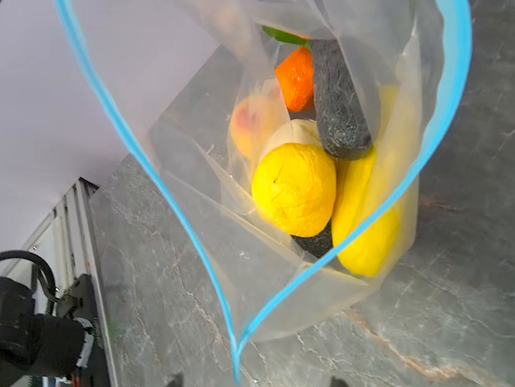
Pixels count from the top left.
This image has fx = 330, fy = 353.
For a 0.02 meters opening, is the food at 294,185 narrow enough? True or false?
Answer:
False.
i need the depth for the food at 294,185
Answer in m.
Answer:
0.180
